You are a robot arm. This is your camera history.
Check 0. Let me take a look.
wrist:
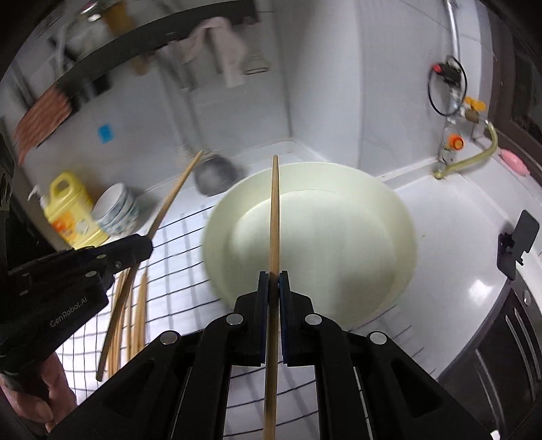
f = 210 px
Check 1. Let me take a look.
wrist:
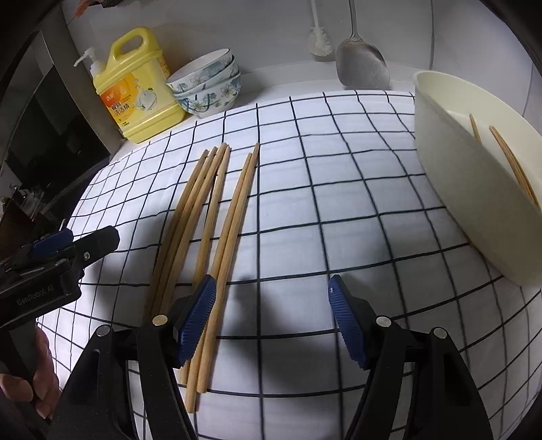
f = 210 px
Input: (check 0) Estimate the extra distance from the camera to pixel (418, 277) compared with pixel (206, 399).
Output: Pixel (418, 277) is farther by 21.9 centimeters.
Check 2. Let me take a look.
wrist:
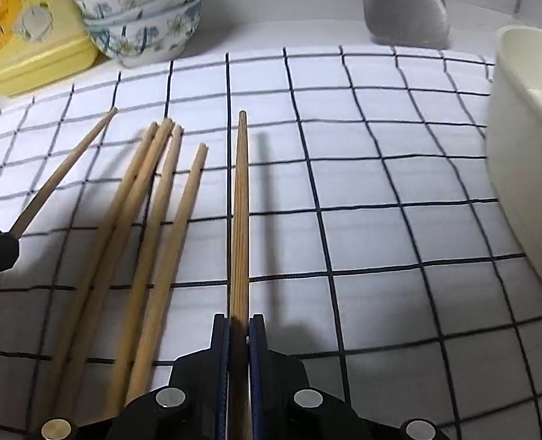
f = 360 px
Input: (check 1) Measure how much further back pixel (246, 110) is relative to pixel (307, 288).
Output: Approximately 12.4 centimeters.
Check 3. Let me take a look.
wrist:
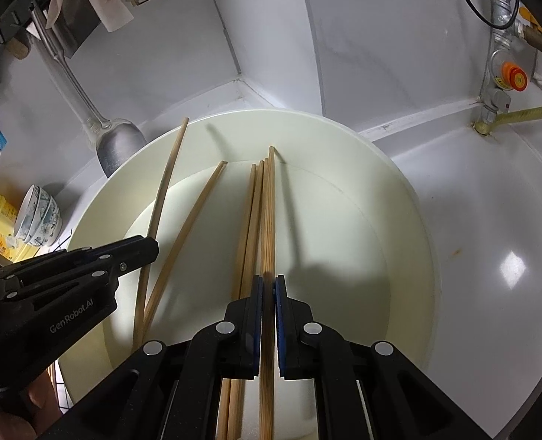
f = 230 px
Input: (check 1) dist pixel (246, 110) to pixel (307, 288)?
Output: That's roughly 24.4 centimeters.
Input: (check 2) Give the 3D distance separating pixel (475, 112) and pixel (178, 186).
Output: Straight line: 23.6 centimeters.
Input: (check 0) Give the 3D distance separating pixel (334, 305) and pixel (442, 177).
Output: Roughly 45.1 centimeters in a straight line.
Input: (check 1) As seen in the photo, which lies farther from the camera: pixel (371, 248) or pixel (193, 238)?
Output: Farther: pixel (193, 238)
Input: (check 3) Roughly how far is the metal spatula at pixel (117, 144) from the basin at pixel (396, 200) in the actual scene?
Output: I get 34.9 centimeters.
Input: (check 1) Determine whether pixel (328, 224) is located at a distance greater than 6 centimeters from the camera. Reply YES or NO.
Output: YES.
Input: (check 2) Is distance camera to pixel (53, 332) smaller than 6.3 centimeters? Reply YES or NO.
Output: NO.
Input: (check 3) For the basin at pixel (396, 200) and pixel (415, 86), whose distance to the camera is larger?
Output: Pixel (415, 86) sits farther back.
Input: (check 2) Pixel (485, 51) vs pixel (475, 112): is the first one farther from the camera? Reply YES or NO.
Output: YES.
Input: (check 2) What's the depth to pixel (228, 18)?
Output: Roughly 36.5 centimeters from the viewpoint.
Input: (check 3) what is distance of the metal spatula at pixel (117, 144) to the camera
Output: Roughly 26.8 centimeters from the viewpoint.
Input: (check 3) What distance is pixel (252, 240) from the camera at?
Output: Roughly 17.3 centimeters from the viewpoint.
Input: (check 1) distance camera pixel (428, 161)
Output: Depth: 13.9 centimeters.
